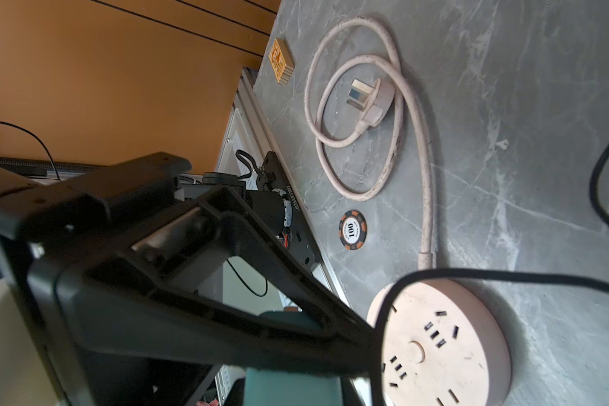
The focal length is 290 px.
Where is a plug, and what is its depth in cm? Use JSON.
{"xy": [369, 99], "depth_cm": 25.2}
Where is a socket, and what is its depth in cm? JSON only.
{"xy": [446, 358], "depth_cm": 19.5}
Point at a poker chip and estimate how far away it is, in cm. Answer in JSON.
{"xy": [352, 223], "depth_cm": 30.8}
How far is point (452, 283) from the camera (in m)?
0.21
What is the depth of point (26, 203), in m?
0.07
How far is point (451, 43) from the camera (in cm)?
21.7
